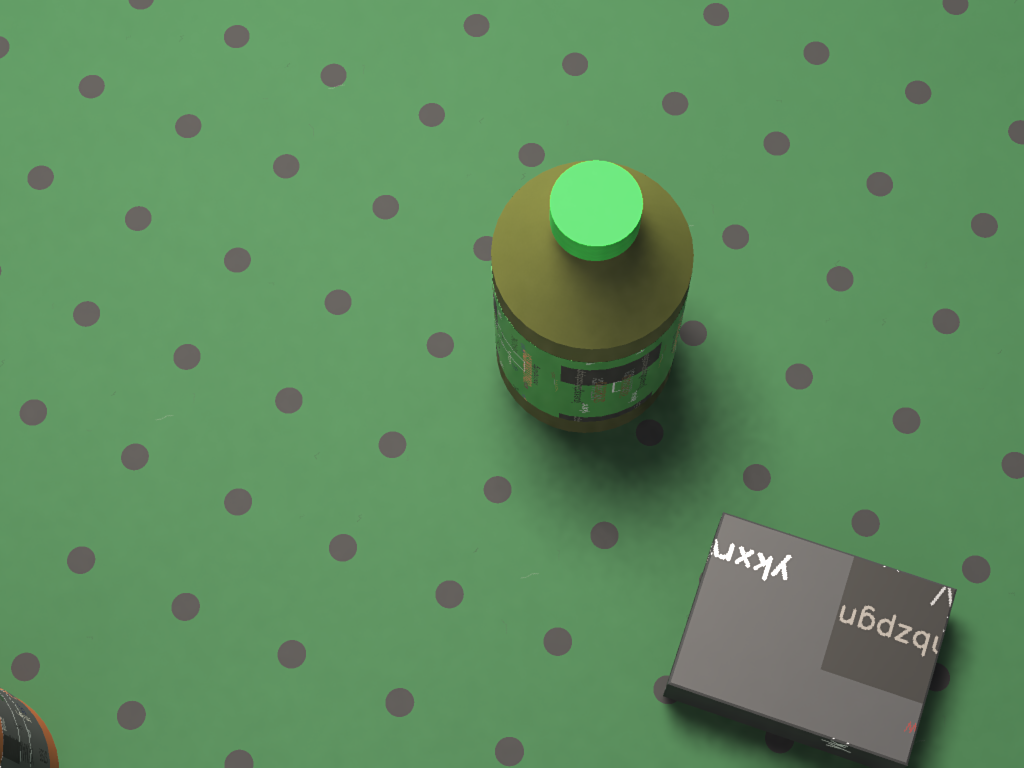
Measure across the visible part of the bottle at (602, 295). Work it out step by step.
Physical size ≈ 6.7 cm
Opposite edges: (493, 300), (687, 292)
Size in the image = √((687 - 493)² + (300 - 292)²) = 194 px
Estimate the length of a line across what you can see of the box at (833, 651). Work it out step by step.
Physical size ≈ 8.9 cm
Opposite edges: (692, 605), (930, 683)
Size in the image = √((930 - 692)² + (683 - 605)²) = 250 px
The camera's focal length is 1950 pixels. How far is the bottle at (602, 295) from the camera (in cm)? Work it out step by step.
Distance from the camera = focal length × physical size / size in the image = 1950 × 6.7 / 194 = 67.3 cm
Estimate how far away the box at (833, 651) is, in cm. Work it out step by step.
Distance from the camera = focal length × physical size / size in the image = 1950 × 8.9 / 250 = 69.4 cm
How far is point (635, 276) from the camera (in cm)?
64.9
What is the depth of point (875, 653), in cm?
69.8
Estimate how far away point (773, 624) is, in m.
0.702
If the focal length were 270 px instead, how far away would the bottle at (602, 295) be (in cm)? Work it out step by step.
Distance from the camera = focal length × physical size / size in the image = 270 × 6.7 / 194 = 9.3 cm
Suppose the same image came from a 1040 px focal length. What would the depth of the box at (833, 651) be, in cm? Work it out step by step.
Distance from the camera = focal length × physical size / size in the image = 1040 × 8.9 / 250 = 37.0 cm
